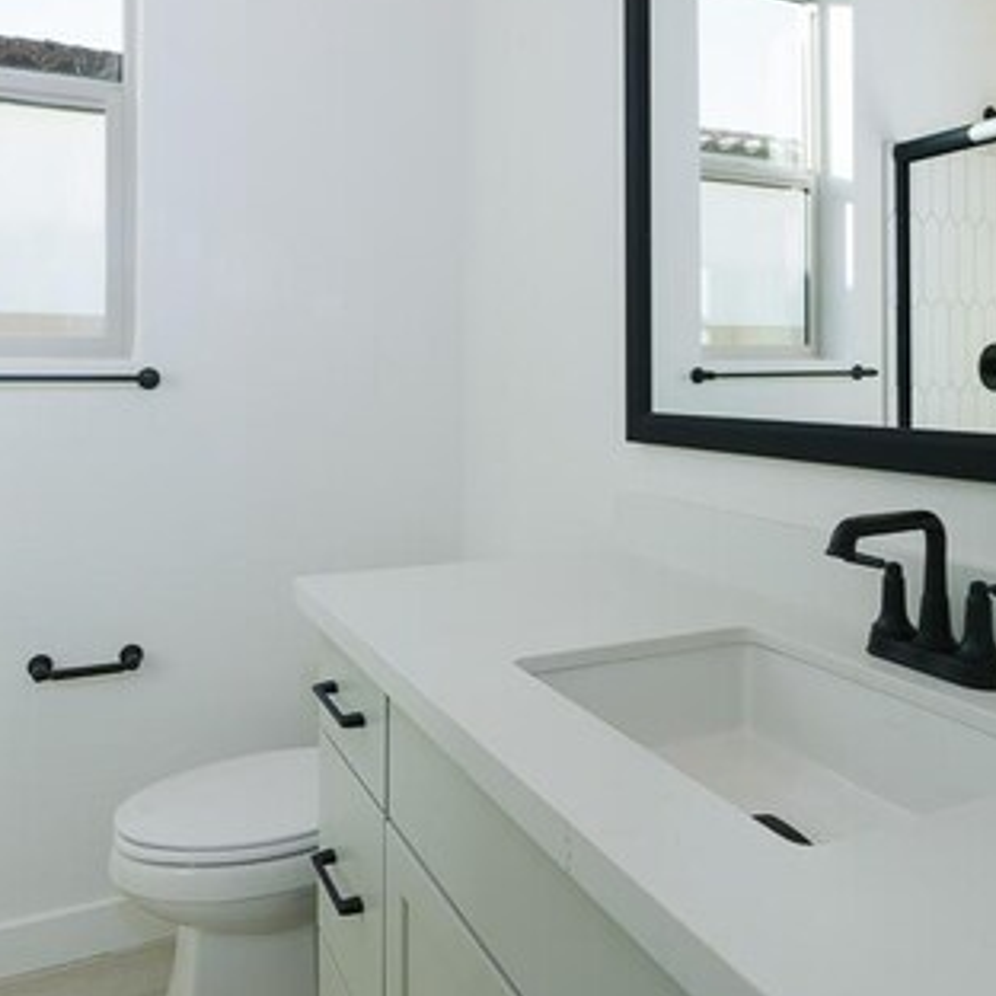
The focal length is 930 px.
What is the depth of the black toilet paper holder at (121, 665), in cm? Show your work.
Endpoints: (26, 671), (145, 657)
Real span ≈ 22.7 cm
Span in the image = √((145 − 26)² + (671 − 657)²) = 120 px
Distance from the camera = focal length × real span / span in the image = 930 × 22.7 / 120 = 175.9 cm
